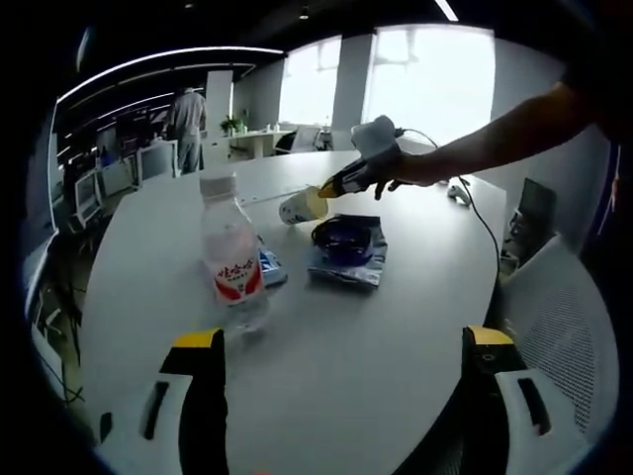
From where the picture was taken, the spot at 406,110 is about 7.2 feet away.
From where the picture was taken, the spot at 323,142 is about 9.4 feet away.
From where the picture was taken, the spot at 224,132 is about 9.4 feet away.
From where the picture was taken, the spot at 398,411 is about 0.5 feet away.
